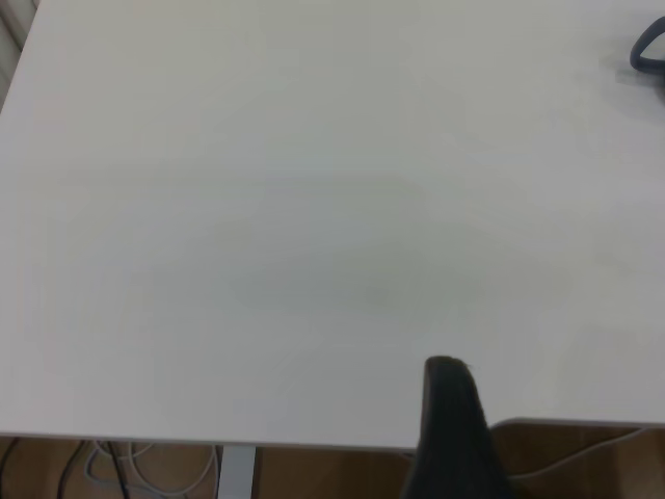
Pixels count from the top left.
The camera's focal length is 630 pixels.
Range to the surface at (177, 123)? (Unit: centimeters) -> 57.1 centimetres.
Give a pixel on a pale support leg, and its distance along the optical axis in centimeters. -> (236, 474), 123.1 centimetres
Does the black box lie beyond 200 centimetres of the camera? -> Not visible.
